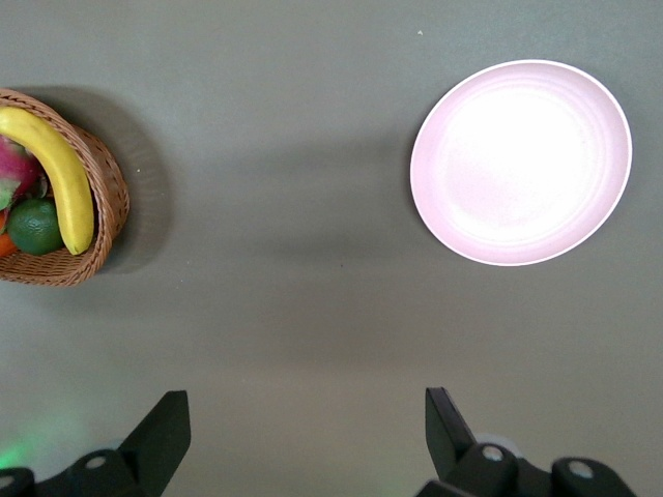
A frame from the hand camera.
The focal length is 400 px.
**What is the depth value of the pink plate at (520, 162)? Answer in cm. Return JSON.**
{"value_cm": 39.6}

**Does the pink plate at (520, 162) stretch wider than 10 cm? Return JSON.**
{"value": true}

